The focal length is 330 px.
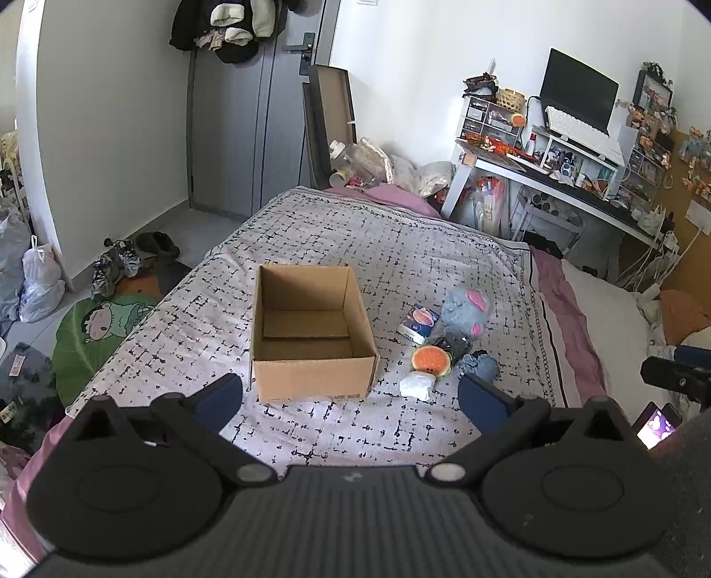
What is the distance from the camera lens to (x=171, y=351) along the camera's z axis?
461 millimetres

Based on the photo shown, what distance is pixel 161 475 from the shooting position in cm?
5.2

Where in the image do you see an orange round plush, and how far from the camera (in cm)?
(430,359), 47.9 cm

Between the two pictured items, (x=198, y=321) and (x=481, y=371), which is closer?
(x=481, y=371)

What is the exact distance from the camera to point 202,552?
0.120 ft

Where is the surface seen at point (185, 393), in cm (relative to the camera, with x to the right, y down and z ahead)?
(-23.6, 13.7, 41.8)

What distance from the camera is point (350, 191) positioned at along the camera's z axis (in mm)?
1058

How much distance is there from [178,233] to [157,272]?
399 mm

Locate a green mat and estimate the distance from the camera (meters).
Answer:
(98, 325), 0.995 meters

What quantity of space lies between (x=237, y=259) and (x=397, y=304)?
34.0 cm

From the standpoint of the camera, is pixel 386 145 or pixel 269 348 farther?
pixel 386 145

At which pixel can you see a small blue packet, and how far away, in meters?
(420, 323), 0.560 meters

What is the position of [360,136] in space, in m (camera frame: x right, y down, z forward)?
(0.042, -0.717, 1.356)

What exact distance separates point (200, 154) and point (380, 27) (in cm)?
115.4

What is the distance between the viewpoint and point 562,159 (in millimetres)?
1040

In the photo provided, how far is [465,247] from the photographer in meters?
0.853

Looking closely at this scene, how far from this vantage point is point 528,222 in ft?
4.457

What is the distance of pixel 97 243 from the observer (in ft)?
3.836

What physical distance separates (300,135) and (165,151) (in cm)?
73.3

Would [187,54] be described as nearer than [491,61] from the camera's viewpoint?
No
